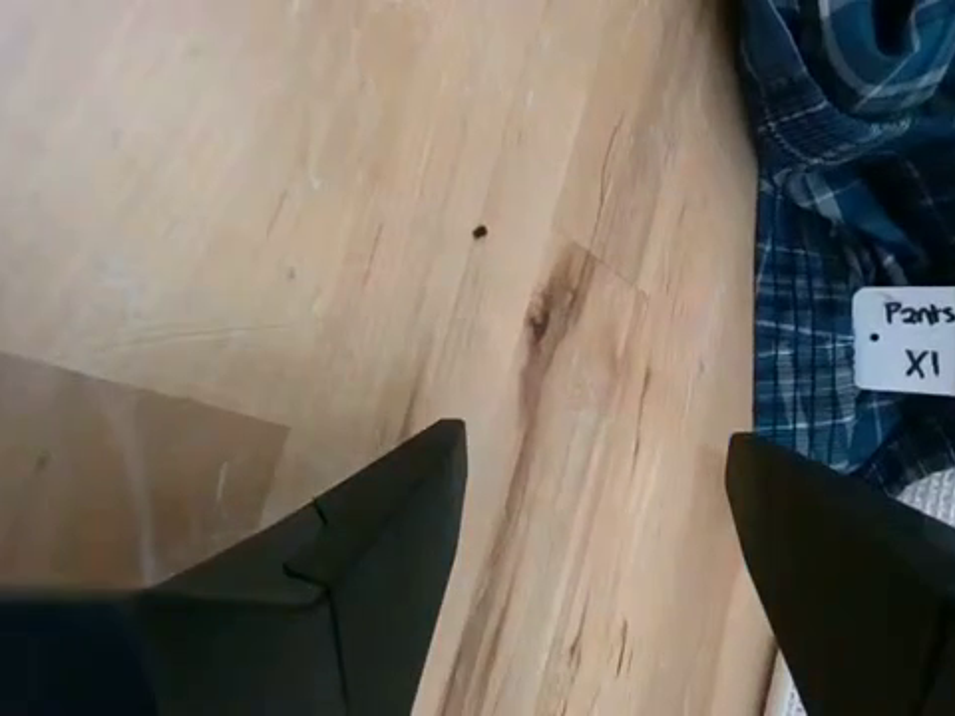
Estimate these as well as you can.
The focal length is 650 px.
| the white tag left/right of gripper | right |
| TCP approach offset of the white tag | 9.6 cm |
